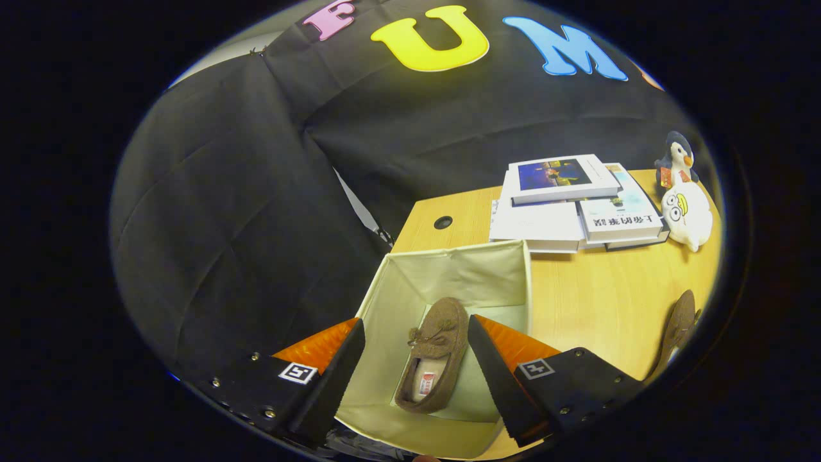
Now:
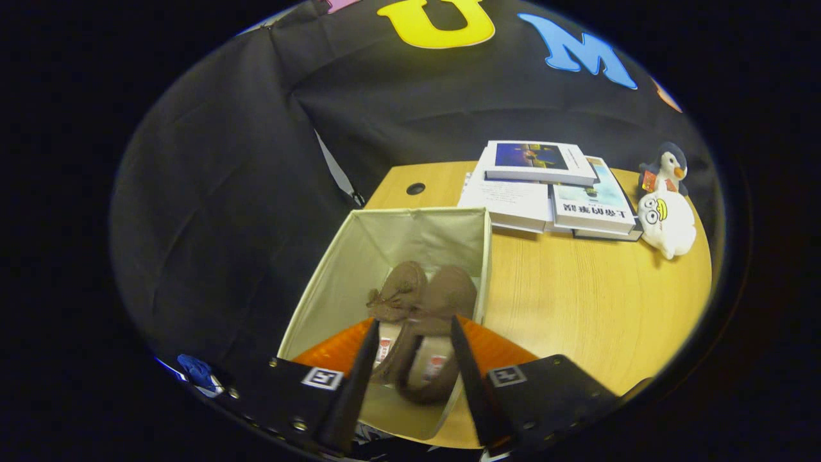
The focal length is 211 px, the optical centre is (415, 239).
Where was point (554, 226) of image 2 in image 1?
[587, 243]
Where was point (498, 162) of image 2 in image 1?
[522, 186]
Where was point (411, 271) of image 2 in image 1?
[451, 308]
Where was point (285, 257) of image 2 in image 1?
[316, 296]
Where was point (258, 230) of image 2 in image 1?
[287, 269]
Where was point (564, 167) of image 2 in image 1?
[587, 180]
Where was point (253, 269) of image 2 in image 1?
[284, 308]
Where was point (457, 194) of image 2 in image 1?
[486, 224]
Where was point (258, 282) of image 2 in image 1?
[290, 321]
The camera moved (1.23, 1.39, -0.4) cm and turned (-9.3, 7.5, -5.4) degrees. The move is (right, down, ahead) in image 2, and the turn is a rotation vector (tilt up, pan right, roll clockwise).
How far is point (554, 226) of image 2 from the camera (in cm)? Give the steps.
Match in image 1: (587, 243)
Lens distortion: too large to triangulate
Depth by eye ≈ 33.4 cm
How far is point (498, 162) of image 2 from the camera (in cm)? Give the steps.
Match in image 1: (522, 186)
Lens distortion: too large to triangulate
Depth by eye ≈ 39.9 cm
